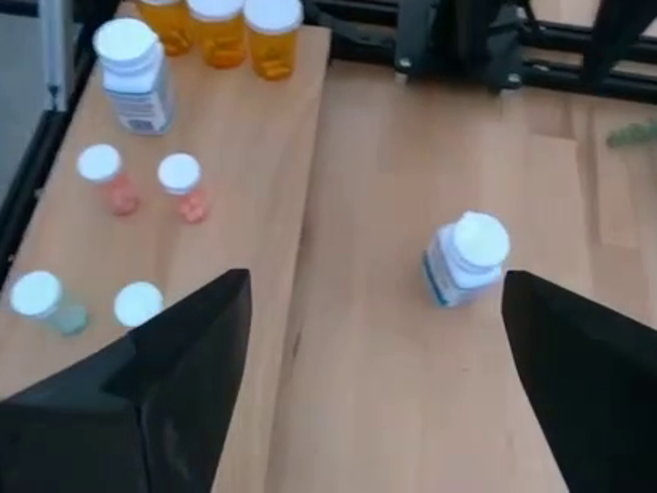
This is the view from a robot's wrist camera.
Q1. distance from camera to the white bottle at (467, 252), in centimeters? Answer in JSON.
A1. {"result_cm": 34.6}

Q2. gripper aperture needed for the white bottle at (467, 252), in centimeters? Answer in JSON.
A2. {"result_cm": 5.2}

